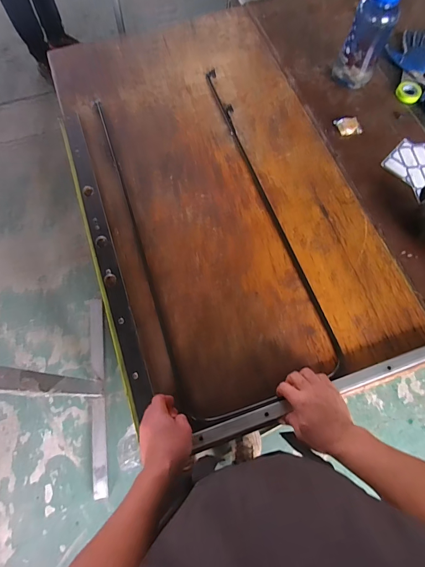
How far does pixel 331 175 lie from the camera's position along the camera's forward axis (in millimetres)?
844

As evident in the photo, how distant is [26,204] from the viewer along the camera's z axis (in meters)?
1.865

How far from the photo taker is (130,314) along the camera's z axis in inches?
28.04

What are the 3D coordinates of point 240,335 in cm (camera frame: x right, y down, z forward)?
(5.9, 11.0, 70.0)

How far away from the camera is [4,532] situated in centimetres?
122.1

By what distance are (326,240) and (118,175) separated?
0.548 meters

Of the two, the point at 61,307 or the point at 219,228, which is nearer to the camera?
the point at 219,228

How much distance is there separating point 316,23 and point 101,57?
2.303ft

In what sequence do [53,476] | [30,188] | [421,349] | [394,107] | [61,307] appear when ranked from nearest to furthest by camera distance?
[421,349] < [394,107] < [53,476] < [61,307] < [30,188]

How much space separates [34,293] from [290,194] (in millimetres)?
1276

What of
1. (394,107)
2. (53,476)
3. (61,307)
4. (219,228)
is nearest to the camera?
(219,228)

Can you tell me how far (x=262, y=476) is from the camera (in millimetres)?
368

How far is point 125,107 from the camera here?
94.4cm

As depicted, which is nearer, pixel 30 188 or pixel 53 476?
pixel 53 476

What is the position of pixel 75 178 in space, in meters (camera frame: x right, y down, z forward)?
(-0.354, -0.271, 0.851)

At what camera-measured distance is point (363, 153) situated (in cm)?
86.0

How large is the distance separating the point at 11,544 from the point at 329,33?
2.091 meters

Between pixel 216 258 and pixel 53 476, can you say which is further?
pixel 53 476

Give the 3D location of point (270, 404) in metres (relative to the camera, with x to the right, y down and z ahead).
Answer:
(0.112, 0.235, 0.639)

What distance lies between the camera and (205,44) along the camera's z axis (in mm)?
1043

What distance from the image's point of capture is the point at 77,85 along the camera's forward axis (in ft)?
3.170

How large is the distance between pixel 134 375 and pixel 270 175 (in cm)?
58.5

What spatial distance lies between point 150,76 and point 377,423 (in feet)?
4.975
